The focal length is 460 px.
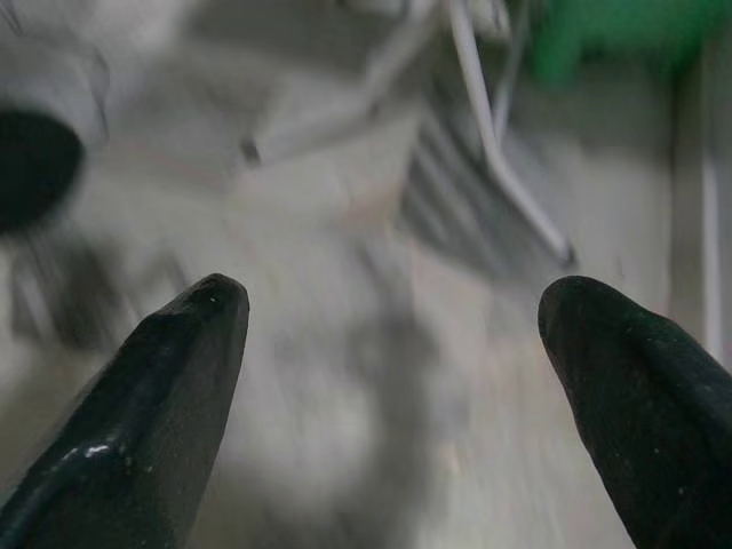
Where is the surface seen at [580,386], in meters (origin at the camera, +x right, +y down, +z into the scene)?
(0.040, 0.021, 0.086)

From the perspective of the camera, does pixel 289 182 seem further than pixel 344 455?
Yes

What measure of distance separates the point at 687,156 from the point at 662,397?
38.95 inches

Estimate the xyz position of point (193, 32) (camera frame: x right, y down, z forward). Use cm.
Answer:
(-36.4, -50.8, 99.0)

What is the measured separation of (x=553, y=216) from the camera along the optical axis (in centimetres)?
83.8

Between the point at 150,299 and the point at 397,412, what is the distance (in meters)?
0.448

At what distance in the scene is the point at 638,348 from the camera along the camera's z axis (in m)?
0.069

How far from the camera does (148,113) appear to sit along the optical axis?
2.954 ft

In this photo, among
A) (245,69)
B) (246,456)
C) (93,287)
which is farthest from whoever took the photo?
(245,69)

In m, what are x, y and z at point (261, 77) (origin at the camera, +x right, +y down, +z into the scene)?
(-0.210, -0.394, 0.947)

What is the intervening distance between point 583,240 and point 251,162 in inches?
24.32

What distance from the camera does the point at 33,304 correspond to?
30.91 inches

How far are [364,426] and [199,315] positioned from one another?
647 millimetres

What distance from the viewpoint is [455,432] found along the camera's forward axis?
0.687m

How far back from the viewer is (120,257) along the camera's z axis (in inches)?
31.83

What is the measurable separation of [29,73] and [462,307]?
3.136 ft

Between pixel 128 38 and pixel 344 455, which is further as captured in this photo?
pixel 128 38

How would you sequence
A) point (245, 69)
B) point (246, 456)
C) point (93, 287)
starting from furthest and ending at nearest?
1. point (245, 69)
2. point (93, 287)
3. point (246, 456)

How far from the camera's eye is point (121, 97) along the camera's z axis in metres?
0.913

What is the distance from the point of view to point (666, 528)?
0.209 ft

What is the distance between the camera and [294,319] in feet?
2.471

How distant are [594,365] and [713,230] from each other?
0.860m
